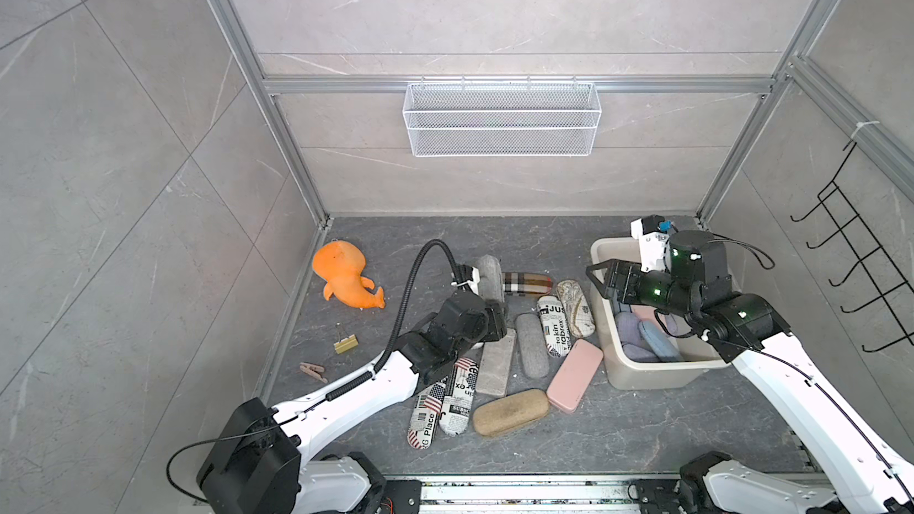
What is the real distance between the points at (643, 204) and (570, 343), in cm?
55.4
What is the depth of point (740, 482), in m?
0.585
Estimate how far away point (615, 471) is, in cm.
79.1
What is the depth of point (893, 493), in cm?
38.2
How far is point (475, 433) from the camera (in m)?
0.820
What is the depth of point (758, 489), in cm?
55.1
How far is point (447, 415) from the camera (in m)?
0.819
